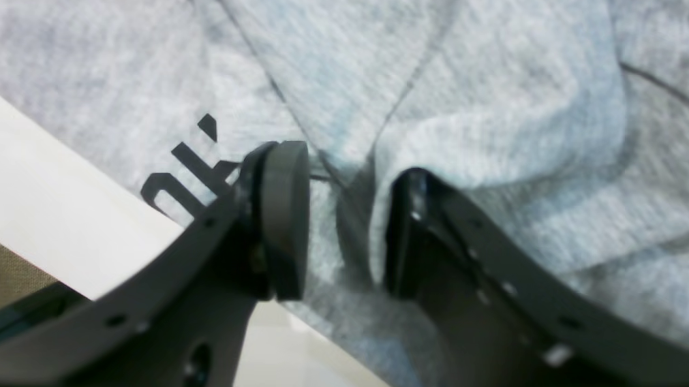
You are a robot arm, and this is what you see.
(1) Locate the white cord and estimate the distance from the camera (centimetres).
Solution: I don't see a white cord.
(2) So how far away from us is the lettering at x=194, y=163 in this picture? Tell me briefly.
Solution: From the lens, the lettering at x=194, y=163 is about 12.6 cm away.
